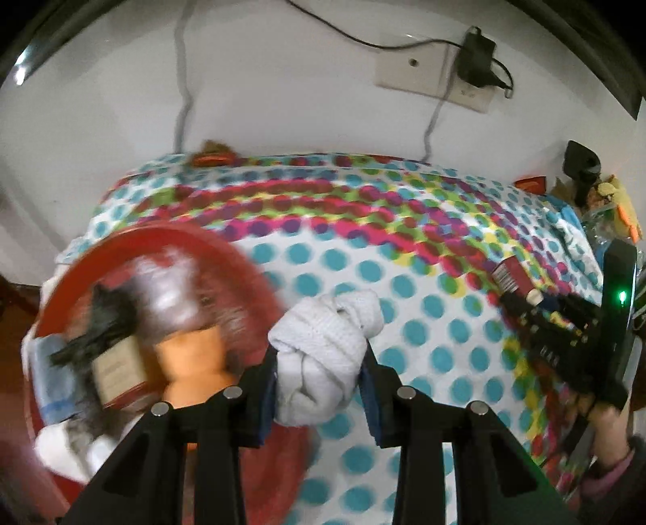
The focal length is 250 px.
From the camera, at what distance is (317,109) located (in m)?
0.271

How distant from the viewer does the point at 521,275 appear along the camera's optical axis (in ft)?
0.639

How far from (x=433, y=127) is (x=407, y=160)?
0.222ft

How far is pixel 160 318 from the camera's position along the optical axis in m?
0.170

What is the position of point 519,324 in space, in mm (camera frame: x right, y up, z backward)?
(211, -48, -195)

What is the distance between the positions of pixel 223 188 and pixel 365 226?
7.28 inches

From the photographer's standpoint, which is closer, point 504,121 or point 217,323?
point 217,323

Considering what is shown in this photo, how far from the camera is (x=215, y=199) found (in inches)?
10.83

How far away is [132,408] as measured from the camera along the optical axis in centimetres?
12.6

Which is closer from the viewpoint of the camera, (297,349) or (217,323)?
(297,349)

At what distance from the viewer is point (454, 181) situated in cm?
31.1

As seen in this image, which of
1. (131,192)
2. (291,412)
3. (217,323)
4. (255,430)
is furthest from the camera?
(131,192)

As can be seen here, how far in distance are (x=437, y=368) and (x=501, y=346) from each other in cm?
7.9

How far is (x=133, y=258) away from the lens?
221 millimetres

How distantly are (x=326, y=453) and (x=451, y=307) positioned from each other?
0.542 ft

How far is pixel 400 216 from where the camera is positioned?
0.266m

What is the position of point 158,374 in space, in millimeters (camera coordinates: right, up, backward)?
(-117, -70, -143)

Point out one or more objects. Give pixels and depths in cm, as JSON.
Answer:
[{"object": "red basin", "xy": [169, 238], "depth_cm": 20.8}, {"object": "dotted bedsheet", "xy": [403, 282], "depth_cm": 22.0}]
